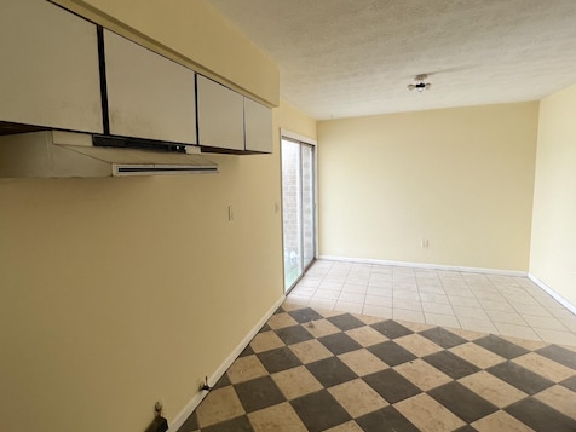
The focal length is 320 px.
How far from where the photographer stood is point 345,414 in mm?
2212

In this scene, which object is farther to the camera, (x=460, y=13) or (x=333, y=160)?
(x=333, y=160)

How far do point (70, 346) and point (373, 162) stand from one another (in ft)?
16.4

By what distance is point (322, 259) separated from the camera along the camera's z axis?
5923mm

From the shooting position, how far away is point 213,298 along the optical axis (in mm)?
2407

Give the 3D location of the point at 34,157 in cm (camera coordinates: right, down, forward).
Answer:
(-80, -18, 90)

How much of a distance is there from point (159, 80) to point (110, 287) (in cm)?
100

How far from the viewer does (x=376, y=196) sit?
5527 millimetres

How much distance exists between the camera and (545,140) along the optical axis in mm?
4546

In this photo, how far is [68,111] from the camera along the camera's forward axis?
902 mm

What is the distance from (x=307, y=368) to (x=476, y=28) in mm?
2745

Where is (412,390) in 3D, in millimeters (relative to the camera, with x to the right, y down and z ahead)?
(884, 1273, 2475)

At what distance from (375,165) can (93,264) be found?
4824 millimetres

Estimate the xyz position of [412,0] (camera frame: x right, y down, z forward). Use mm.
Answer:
(655, -1169, 1769)

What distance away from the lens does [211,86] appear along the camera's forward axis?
1718 millimetres

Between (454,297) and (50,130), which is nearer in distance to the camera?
(50,130)

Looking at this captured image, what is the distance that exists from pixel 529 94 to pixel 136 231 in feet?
16.4

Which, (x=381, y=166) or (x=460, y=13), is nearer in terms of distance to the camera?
(x=460, y=13)

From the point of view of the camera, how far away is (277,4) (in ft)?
5.56

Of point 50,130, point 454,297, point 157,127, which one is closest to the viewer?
point 50,130

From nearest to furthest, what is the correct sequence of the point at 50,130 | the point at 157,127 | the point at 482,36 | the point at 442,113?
the point at 50,130
the point at 157,127
the point at 482,36
the point at 442,113

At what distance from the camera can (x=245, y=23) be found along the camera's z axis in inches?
74.2

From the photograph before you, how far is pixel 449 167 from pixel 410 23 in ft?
11.7
